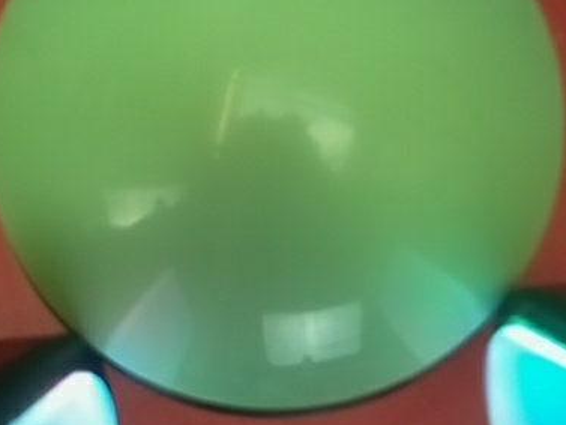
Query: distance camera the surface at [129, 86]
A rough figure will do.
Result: Its depth is about 7 cm.
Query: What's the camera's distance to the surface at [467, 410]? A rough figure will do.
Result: Roughly 10 cm from the viewpoint.
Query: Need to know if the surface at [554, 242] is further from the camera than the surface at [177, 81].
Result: Yes
